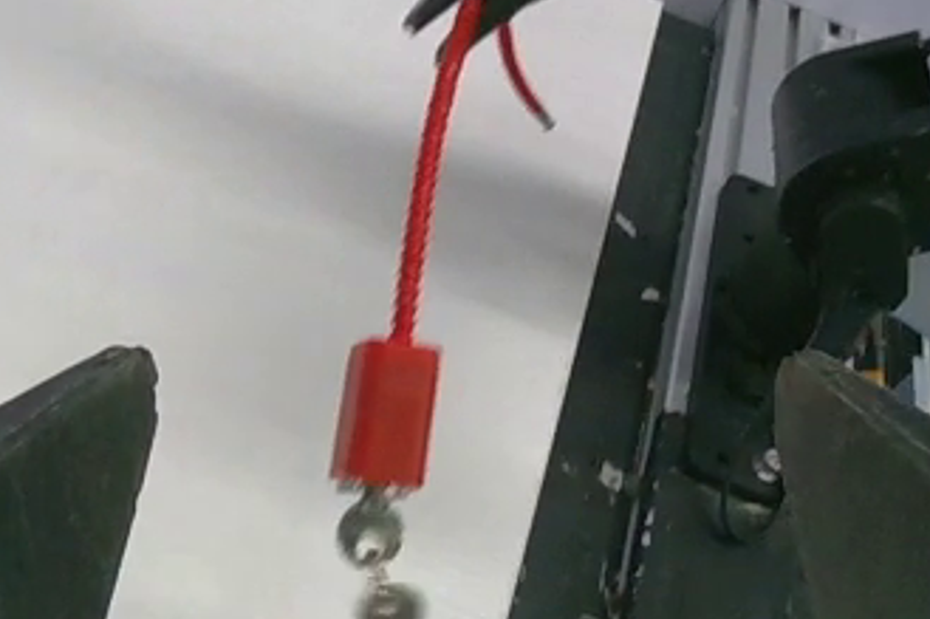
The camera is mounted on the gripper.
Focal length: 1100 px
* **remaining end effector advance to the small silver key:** 2.4 inches
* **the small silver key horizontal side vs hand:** left
